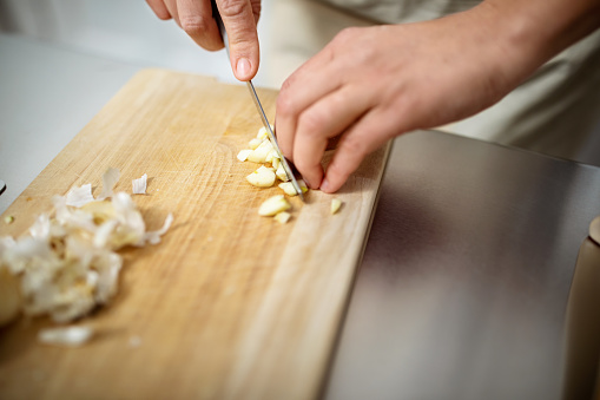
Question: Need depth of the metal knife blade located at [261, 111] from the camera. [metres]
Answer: ~0.306 m

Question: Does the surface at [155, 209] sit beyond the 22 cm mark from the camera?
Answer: Yes

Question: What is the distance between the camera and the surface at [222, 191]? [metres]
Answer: ~0.293 m

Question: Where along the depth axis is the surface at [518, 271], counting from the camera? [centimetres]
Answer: ~27.3 cm

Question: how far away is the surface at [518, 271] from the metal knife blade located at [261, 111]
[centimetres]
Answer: ~14.2 cm

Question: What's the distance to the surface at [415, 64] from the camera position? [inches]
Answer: ~9.9 in

